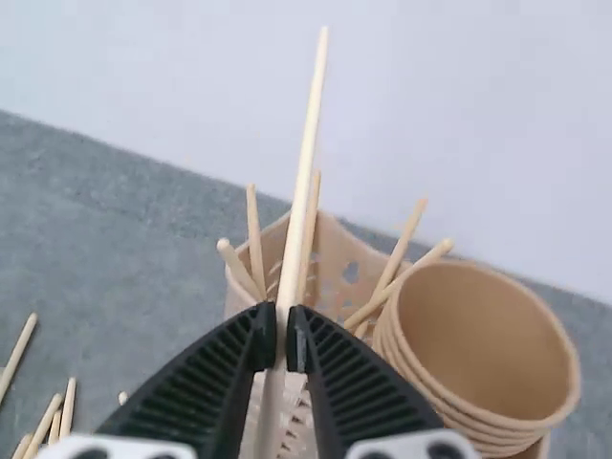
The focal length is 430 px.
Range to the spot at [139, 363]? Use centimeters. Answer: approximately 30.8 centimeters
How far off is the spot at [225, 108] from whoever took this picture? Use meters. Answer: approximately 0.466 meters
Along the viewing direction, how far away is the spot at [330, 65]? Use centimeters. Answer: approximately 41.5 centimeters
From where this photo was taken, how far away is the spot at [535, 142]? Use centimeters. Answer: approximately 42.4 centimeters
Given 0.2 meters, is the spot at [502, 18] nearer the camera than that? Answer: no
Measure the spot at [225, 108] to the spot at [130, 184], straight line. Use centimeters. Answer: approximately 12.6 centimeters
